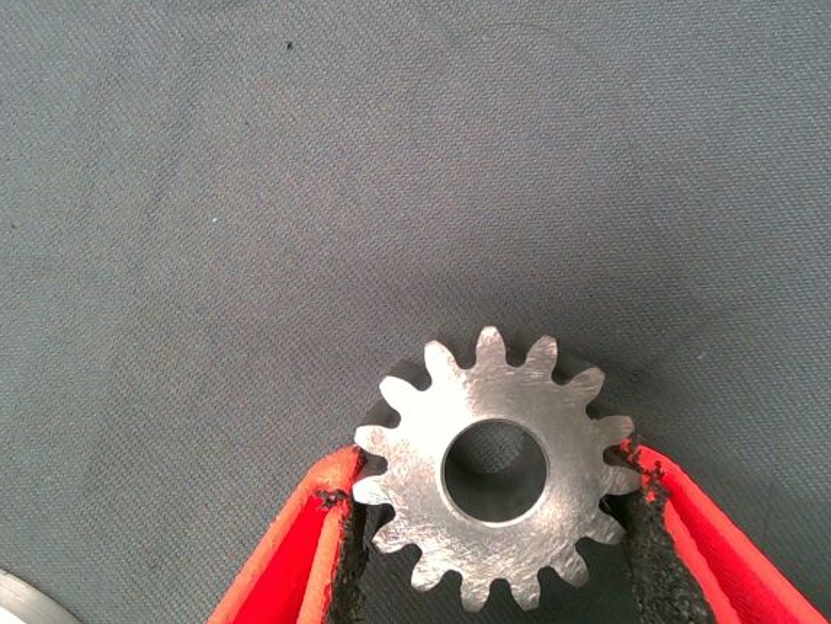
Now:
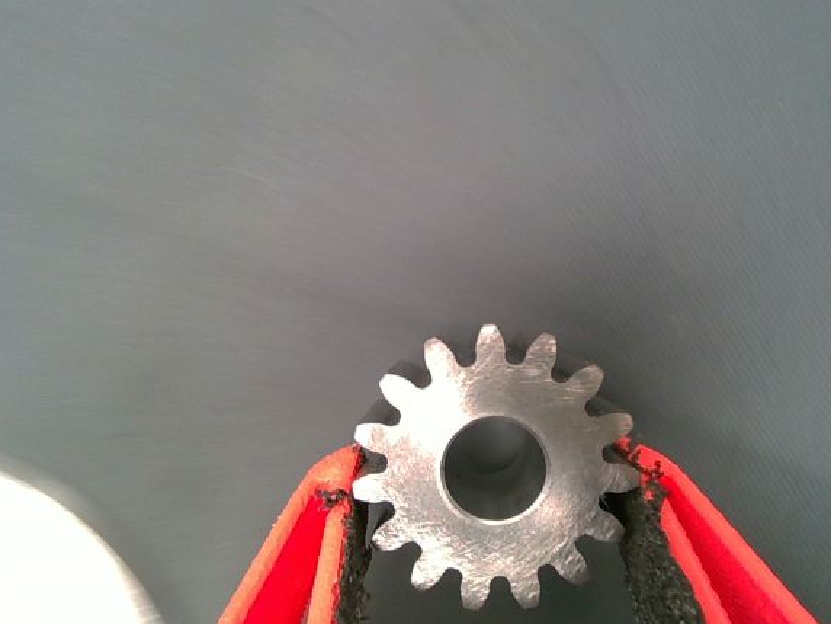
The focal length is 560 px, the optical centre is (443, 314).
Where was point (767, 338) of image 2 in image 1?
[811, 336]
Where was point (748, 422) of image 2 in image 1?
[794, 434]
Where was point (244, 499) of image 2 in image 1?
[228, 556]
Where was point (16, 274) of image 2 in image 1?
out of view
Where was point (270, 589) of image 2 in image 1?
on the gripper
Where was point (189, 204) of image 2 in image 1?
[142, 230]
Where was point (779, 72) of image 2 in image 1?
[806, 26]
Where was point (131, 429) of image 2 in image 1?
[97, 487]
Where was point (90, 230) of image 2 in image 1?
[35, 267]
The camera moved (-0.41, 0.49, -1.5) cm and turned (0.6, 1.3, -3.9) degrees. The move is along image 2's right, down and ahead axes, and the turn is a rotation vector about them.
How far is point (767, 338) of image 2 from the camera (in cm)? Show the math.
Same point in image 1: (811, 336)
Lens distortion: small
Without the rotation = (811, 336) rotated by (-0.6, -1.3, 3.9) degrees = (791, 366)
Parallax in y = 366 − 338 = 28 px
Pixels from centre = 366 − 314 = 52 px
Depth = (focal length × move down − pixels from centre × move ahead) / parallax = (560 × 0.49 − 52 × (-1.5)) / 28 = (274.4 − (-78)) / 28 = 352.4 / 28 = 12.6 cm
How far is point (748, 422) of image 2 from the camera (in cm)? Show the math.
Same point in image 1: (794, 434)
Lens distortion: small
Without the rotation = (794, 434) rotated by (-0.6, -1.3, 3.9) degrees = (768, 461)
Parallax in y = 461 − 422 = 39 px
Pixels from centre = 461 − 314 = 147 px
Depth = (focal length × move down − pixels from centre × move ahead) / parallax = (560 × 0.49 − 147 × (-1.5)) / 39 = (274.4 − (-220.5)) / 39 = 494.9 / 39 = 12.7 cm
